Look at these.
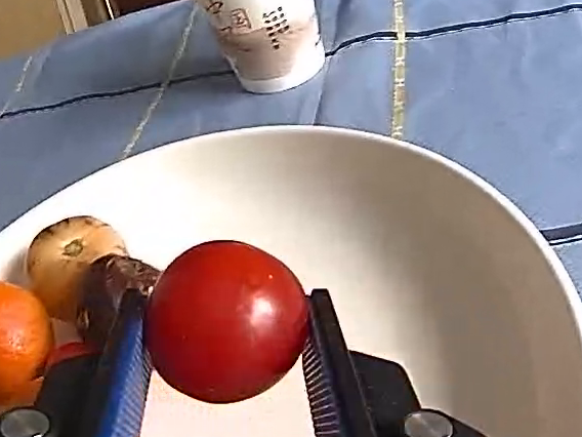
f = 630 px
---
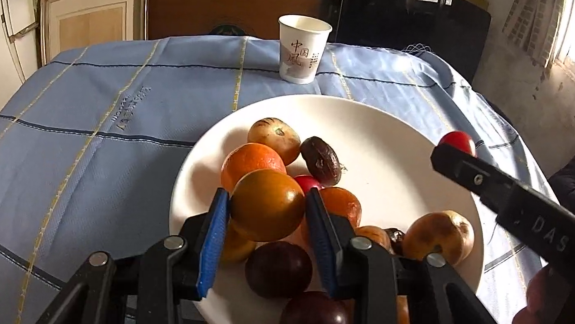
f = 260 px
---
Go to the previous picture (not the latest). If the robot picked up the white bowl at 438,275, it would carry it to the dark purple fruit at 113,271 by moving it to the left in the frame.
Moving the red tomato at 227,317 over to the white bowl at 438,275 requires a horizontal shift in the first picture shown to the right.
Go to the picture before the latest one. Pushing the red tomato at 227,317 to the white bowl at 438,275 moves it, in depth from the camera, farther
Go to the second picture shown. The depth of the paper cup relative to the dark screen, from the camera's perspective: closer.
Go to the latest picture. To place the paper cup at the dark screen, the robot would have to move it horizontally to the right in the image.
